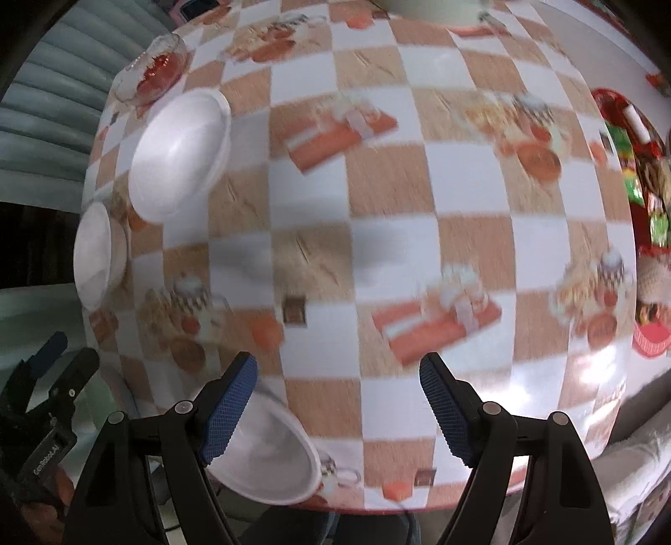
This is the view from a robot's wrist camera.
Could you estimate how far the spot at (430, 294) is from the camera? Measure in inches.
about 8.3 in

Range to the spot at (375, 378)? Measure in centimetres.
about 22.2 cm

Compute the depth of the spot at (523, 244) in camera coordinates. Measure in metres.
about 0.191 m

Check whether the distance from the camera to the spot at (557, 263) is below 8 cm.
nope

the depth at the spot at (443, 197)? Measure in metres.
about 0.204 m

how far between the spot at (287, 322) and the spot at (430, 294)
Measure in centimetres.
about 13.0 cm

